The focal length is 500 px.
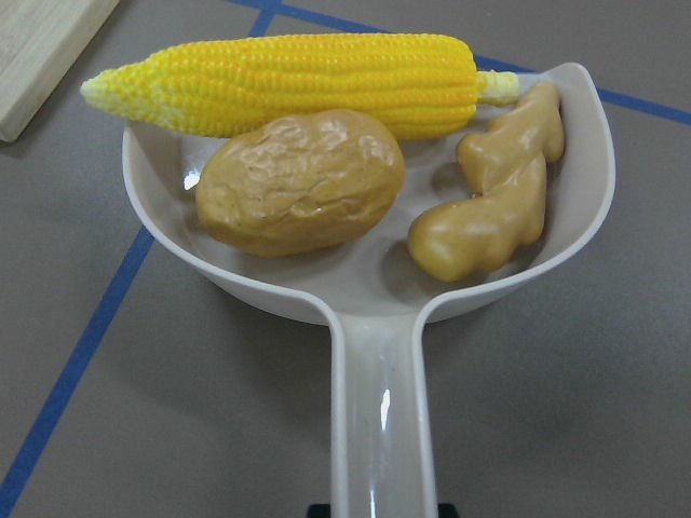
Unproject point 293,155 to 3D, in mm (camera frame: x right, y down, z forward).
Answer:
(-21, -42, 201)

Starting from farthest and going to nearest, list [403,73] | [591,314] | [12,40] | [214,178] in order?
[12,40] → [591,314] → [403,73] → [214,178]

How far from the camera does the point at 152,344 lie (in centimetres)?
24.2

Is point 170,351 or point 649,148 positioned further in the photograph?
point 649,148

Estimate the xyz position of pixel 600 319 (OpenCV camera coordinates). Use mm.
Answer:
(128, 29, 253)

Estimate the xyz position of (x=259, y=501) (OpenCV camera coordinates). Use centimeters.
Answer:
(-3.7, 10.3, 21.6)

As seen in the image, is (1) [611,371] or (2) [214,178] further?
(1) [611,371]

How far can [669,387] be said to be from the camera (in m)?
0.240

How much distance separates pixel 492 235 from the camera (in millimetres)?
219

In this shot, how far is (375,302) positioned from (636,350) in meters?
0.133

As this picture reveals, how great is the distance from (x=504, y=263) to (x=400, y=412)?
102 millimetres

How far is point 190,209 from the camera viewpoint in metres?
0.237

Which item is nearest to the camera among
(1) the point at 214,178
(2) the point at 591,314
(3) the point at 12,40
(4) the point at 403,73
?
(1) the point at 214,178

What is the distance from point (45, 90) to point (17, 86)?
0.049ft

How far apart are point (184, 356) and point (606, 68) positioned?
308mm

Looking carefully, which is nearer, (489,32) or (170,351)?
(170,351)

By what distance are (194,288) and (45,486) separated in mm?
106

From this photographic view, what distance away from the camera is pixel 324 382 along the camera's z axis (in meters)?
0.237

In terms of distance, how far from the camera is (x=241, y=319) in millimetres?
248

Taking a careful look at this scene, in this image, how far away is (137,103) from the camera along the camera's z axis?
0.677ft

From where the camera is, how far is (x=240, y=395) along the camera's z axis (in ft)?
0.767

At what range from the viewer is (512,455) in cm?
22.6

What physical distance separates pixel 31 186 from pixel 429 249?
0.720 ft
